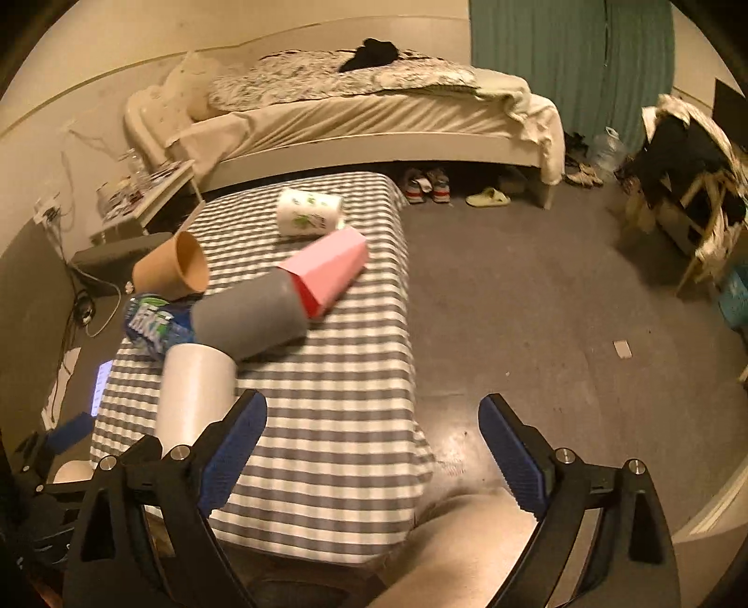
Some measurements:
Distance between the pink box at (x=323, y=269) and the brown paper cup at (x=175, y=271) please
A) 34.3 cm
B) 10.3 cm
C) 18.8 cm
C
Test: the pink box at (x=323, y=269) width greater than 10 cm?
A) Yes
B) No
B
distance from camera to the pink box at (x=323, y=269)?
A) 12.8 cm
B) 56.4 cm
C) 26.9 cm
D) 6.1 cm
C
